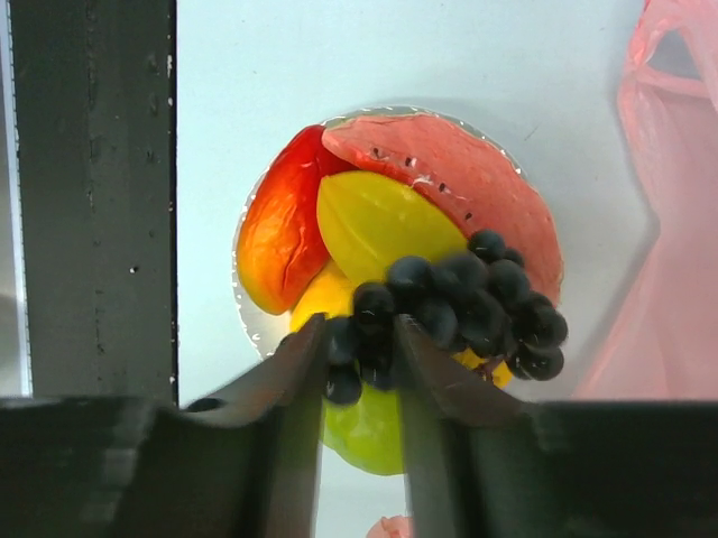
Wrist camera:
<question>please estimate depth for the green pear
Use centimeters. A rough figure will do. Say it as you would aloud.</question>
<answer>Nineteen centimetres</answer>
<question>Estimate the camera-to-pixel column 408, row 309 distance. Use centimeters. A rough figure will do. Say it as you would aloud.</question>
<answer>Sixteen centimetres</answer>
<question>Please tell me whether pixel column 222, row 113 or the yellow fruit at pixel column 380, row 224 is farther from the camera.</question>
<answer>Pixel column 222, row 113</answer>
